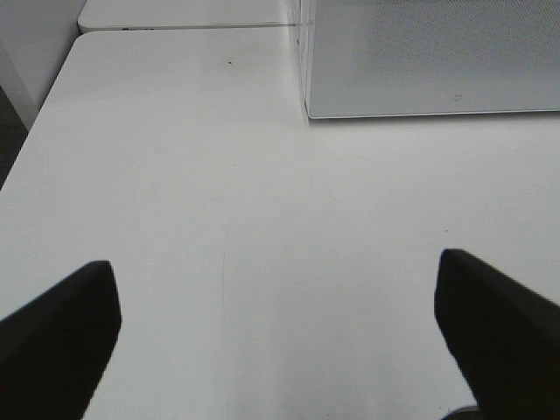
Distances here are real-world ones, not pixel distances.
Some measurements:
distance from the spot at pixel (426, 17) to the spot at pixel (318, 181) is roughly 199 mm
The depth of the spot at pixel (181, 287) is 399 mm.
The 3D distance between the spot at pixel (222, 118) and the spot at pixel (487, 253) comes to 342 mm.
Between the spot at pixel (487, 253) and the spot at pixel (318, 181), the one more in the foreground is the spot at pixel (487, 253).
